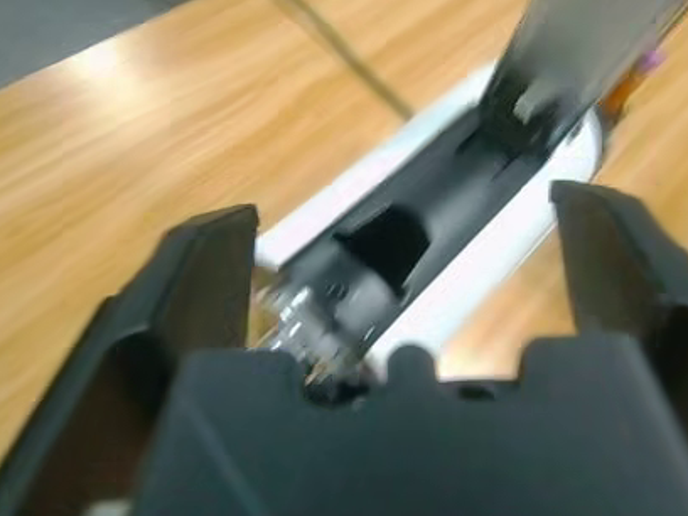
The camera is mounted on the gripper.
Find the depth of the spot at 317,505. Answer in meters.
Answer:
About 0.045 m from the camera.
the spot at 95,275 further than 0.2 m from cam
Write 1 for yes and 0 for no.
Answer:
1
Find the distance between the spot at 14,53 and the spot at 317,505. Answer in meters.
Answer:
I'd say 1.612 m.
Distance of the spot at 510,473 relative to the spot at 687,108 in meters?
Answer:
0.720 m
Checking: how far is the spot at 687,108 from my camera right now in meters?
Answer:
The camera is 0.590 m from the spot at 687,108.
